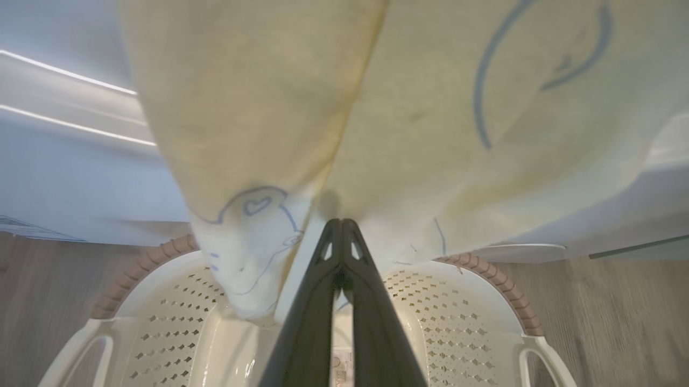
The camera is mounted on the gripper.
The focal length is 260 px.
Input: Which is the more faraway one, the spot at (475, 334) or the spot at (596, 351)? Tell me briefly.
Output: The spot at (596, 351), it's more distant.
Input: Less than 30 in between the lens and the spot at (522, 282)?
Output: Yes
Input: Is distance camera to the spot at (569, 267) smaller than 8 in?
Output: No
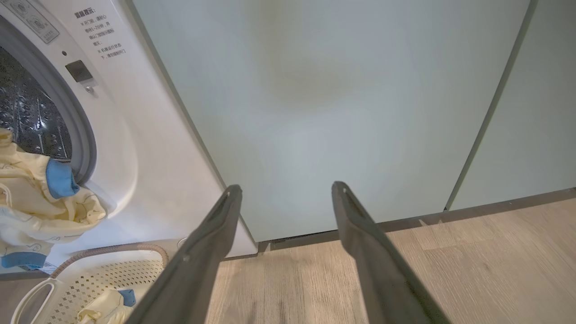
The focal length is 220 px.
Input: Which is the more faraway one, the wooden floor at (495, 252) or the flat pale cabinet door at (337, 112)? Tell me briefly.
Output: The wooden floor, it's more distant.
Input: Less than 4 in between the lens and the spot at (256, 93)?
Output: No
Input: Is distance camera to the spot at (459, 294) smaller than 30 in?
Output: Yes
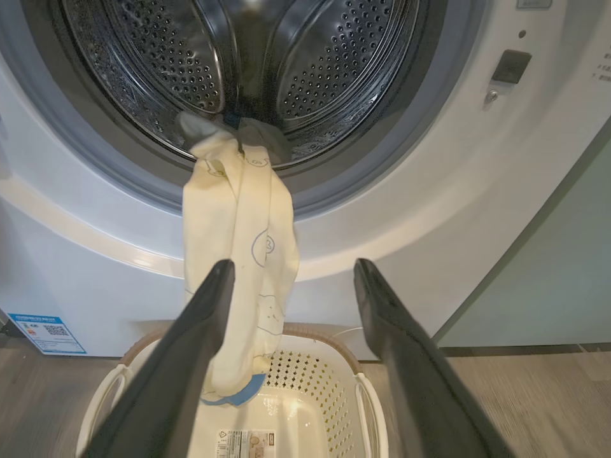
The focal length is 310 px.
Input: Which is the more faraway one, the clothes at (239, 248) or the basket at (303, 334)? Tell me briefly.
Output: The basket, it's more distant.
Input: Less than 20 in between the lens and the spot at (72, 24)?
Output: Yes
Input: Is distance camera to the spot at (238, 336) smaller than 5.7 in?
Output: No
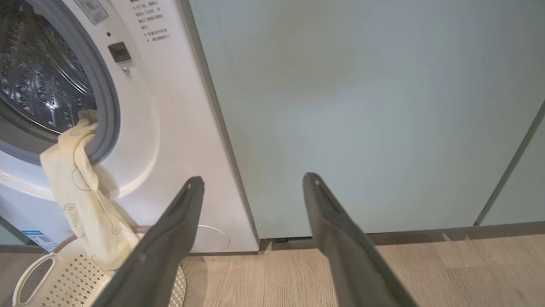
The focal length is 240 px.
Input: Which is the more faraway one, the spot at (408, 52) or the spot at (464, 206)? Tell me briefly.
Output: The spot at (464, 206), it's more distant.
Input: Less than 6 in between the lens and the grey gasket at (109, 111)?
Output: No
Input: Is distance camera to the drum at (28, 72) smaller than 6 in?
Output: No
